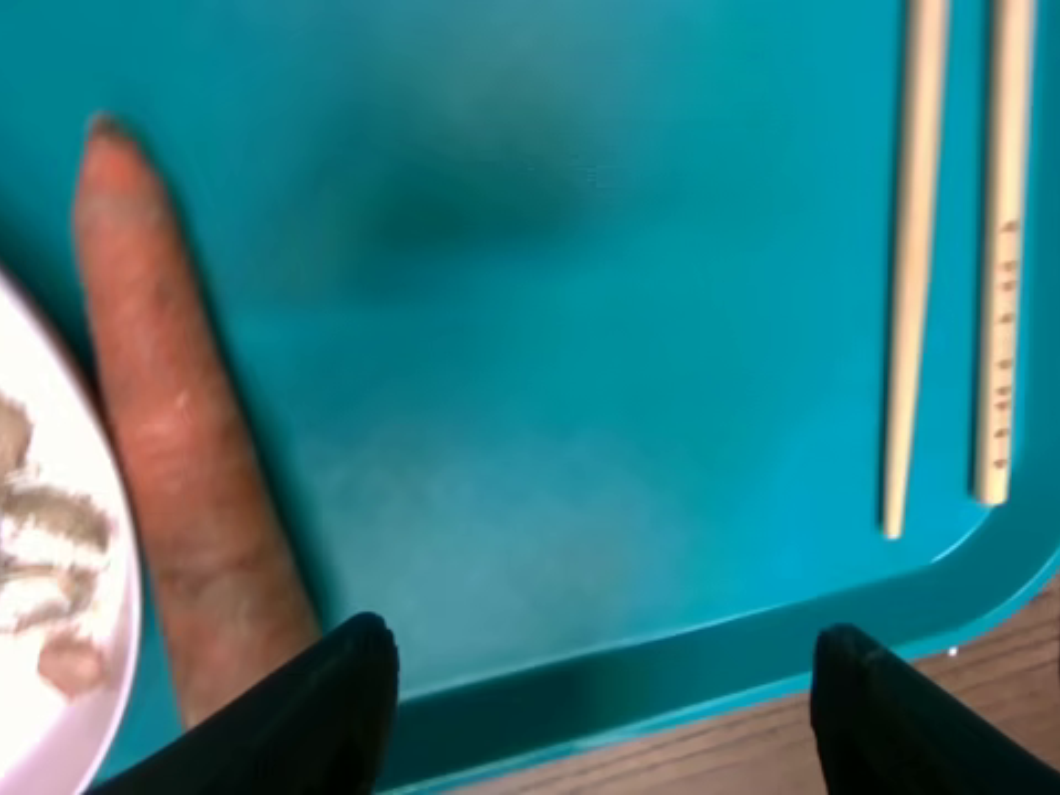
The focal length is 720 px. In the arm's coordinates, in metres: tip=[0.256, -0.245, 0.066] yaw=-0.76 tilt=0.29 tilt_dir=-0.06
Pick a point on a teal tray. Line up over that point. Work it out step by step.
Teal tray: at (539, 199)
Going straight down, the gripper lands at: (532, 466)
Error right in the picture: about 0.002 m
Error up in the picture: about 0.059 m
Picture right, in the arm's axes = (cos(yaw), sin(yaw)) = (cos(-0.76), sin(-0.76)) = (0.725, -0.689)
Picture up, in the arm's axes = (-sin(yaw), cos(yaw)) = (0.689, 0.725)
Move = error right * picture right + error up * picture up = 0.002 * (0.725, -0.689) + 0.059 * (0.689, 0.725) = (0.042, 0.041) m
New position = tip + move = (0.256, -0.245) + (0.042, 0.041) = (0.298, -0.204) m
Distance to move = sqrt(0.042^2 + 0.041^2) = 0.059 m
Lined up before moving (within 0.02 m)? 0.059 >= 0.02, so no
